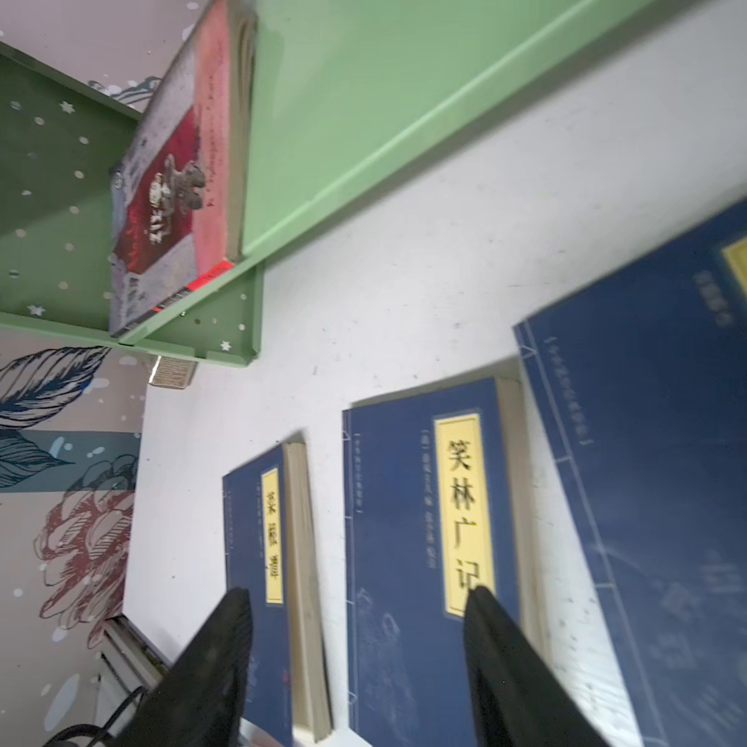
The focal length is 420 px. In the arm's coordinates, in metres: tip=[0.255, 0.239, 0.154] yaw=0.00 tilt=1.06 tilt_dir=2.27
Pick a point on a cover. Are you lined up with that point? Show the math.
Cover: at (428, 538)
Going straight down, the gripper lands at: (583, 549)
Error right in the image ≈ -0.076 m
Error up in the image ≈ -0.001 m
Image right, in the arm's axes = (cos(yaw), sin(yaw)) = (cos(0.00), sin(0.00)) = (1.000, 0.000)
Image up, in the arm's axes = (-sin(yaw), cos(yaw)) = (0.000, 1.000)
Move = error right * image right + error up * image up = -0.076 * (1.000, 0.000) + (-0.001) * (0.000, 1.000) = (-0.076, -0.001) m
New position = tip + move = (0.255, 0.239) + (-0.076, -0.001) = (0.179, 0.238) m
Distance to move = sqrt((-0.076)^2 + (-0.001)^2) = 0.076 m
Lined up (within 0.02 m)? 0.076 >= 0.02, so no
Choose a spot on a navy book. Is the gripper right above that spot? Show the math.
Navy book: at (743, 380)
Going straight down, the gripper lands at: (583, 549)
Error right in the image ≈ 0.063 m
Error up in the image ≈ 0.057 m
Image right, in the arm's axes = (cos(yaw), sin(yaw)) = (cos(0.00), sin(0.00)) = (1.000, 0.000)
Image up, in the arm's axes = (-sin(yaw), cos(yaw)) = (0.000, 1.000)
Move = error right * image right + error up * image up = 0.063 * (1.000, 0.000) + 0.057 * (0.000, 1.000) = (0.063, 0.057) m
New position = tip + move = (0.255, 0.239) + (0.063, 0.057) = (0.318, 0.296) m
Distance to move = sqrt(0.063^2 + 0.057^2) = 0.085 m
Lined up (within 0.02 m)? 0.085 >= 0.02, so no
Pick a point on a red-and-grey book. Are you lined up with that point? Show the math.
Red-and-grey book: at (179, 172)
Going straight down, the gripper lands at: (583, 549)
Error right in the image ≈ -0.145 m
Error up in the image ≈ 0.190 m
Image right, in the arm's axes = (cos(yaw), sin(yaw)) = (cos(0.00), sin(0.00)) = (1.000, 0.000)
Image up, in the arm's axes = (-sin(yaw), cos(yaw)) = (0.000, 1.000)
Move = error right * image right + error up * image up = -0.145 * (1.000, 0.000) + 0.190 * (0.000, 1.000) = (-0.145, 0.190) m
New position = tip + move = (0.255, 0.239) + (-0.145, 0.190) = (0.110, 0.429) m
Distance to move = sqrt((-0.145)^2 + 0.190^2) = 0.239 m
Lined up (within 0.02 m)? 0.239 >= 0.02, so no
